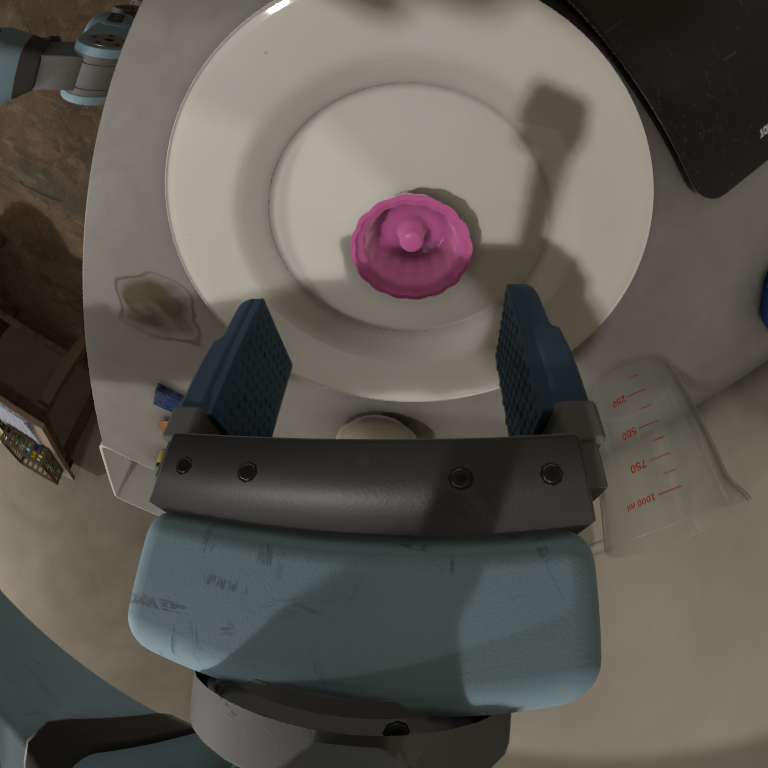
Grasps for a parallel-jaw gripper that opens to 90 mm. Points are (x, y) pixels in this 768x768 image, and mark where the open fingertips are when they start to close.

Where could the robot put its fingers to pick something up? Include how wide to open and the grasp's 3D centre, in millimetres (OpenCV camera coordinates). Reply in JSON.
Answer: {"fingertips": [[336, 233], [485, 235]], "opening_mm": 80, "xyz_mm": [14, -80, 172]}

